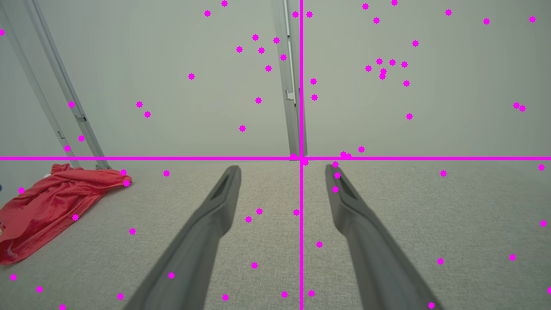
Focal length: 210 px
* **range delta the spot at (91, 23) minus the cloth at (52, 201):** 38.3 cm.
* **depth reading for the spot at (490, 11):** 55.0 cm.
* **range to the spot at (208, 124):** 86.4 cm.
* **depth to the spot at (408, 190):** 35.4 cm.
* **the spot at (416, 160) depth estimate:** 45.7 cm.
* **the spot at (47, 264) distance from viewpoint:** 30.8 cm.
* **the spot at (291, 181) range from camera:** 42.1 cm.
